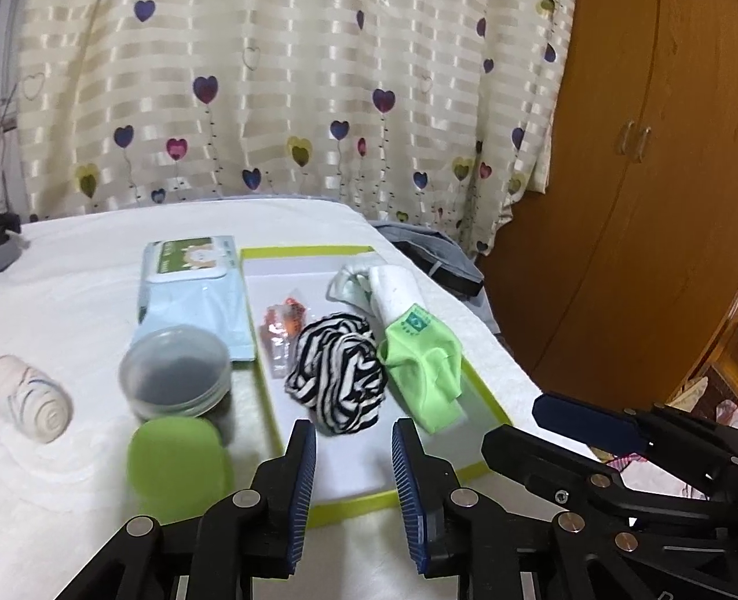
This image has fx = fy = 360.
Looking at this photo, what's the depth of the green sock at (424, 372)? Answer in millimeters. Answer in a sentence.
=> From the viewpoint of this photo, the green sock at (424, 372) is 245 millimeters away.
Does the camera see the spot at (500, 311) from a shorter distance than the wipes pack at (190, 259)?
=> nope
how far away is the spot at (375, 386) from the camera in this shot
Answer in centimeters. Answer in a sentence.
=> Relative to the camera, the spot at (375, 386) sits at a depth of 23.3 centimeters.
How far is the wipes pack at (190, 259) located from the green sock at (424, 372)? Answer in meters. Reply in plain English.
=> Straight-line distance, the wipes pack at (190, 259) to the green sock at (424, 372): 0.198 meters.
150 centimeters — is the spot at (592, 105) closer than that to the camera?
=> yep
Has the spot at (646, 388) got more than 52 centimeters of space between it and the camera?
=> yep
